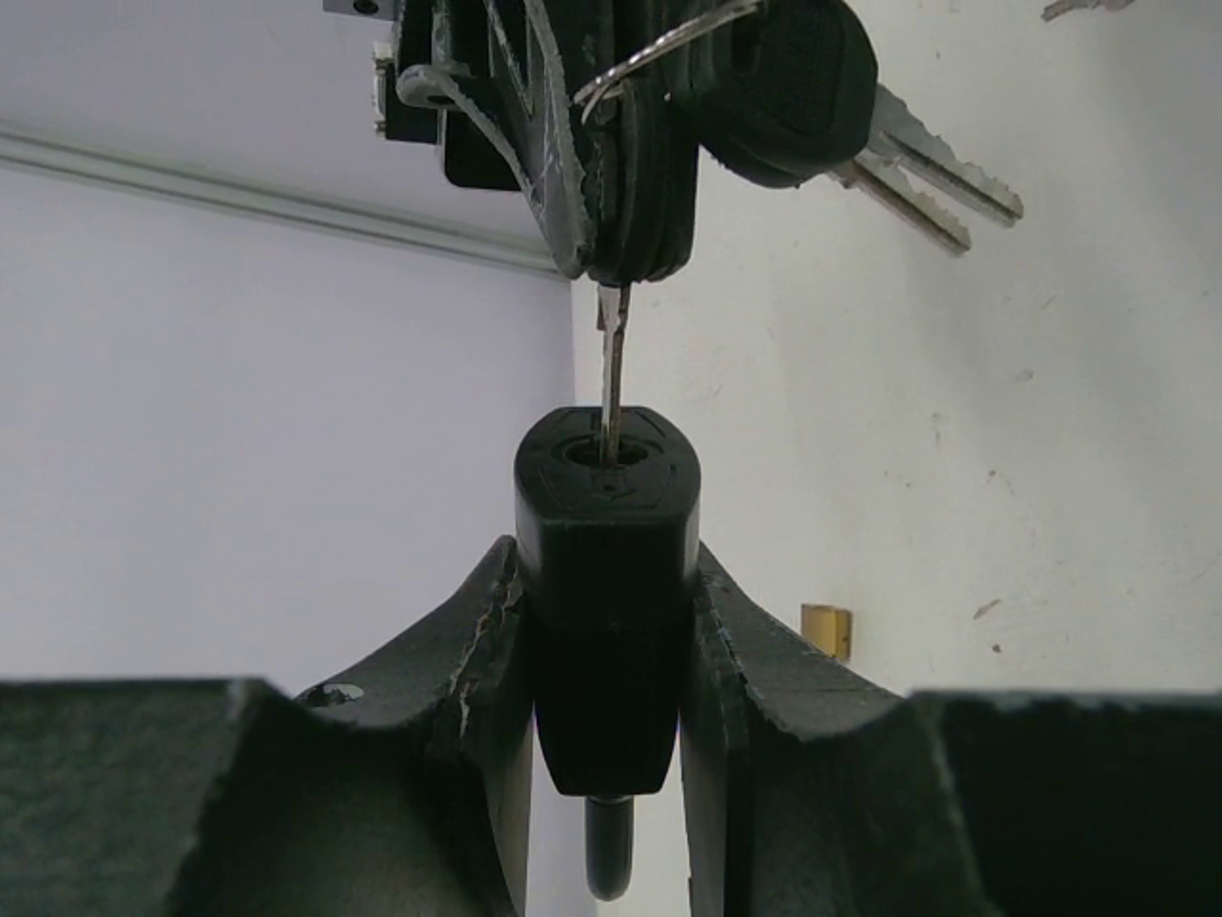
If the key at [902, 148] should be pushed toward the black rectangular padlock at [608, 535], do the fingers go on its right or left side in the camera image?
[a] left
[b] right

b

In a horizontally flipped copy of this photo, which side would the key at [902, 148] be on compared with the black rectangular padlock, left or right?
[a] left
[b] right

a

